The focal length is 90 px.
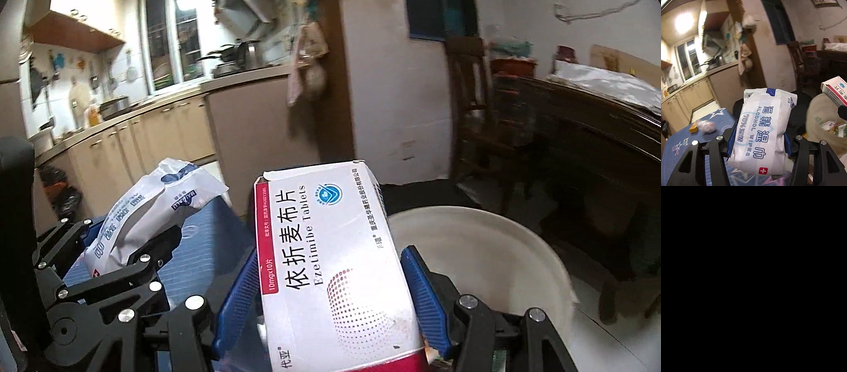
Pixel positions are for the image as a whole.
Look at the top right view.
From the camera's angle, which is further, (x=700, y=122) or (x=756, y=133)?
(x=700, y=122)

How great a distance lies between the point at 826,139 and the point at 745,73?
116.2 centimetres

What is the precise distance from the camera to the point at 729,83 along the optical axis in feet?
3.61

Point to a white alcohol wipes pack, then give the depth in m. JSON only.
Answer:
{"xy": [765, 129], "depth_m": 0.077}

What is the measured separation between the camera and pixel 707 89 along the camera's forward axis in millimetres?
2263

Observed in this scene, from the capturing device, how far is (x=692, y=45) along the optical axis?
6.974ft

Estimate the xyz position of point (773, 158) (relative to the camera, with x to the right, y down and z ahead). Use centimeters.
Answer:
(1.6, 5.6, 5.9)

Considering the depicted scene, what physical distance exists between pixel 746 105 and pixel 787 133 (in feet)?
0.20

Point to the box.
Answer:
(845,97)

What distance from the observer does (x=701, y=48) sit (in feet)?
7.38

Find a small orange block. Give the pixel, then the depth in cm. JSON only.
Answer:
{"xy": [693, 127], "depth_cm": 37.1}

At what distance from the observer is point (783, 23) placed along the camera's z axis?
129.4 centimetres

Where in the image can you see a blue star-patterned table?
[680, 143]

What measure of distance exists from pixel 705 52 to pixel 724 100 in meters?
2.27

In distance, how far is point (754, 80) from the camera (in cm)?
115.0

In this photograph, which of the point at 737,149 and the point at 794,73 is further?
the point at 794,73

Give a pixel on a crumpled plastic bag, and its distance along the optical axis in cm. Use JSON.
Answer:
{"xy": [707, 126], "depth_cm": 32.5}

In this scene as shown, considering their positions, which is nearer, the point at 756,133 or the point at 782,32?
the point at 756,133

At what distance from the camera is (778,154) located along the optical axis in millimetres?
63

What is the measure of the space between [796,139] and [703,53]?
316.0 centimetres

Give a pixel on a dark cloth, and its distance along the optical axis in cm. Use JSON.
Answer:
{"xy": [799, 108], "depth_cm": 78.5}

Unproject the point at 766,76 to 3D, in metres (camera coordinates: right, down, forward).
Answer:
(0.151, -0.203, 1.040)

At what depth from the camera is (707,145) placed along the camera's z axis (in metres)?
0.07
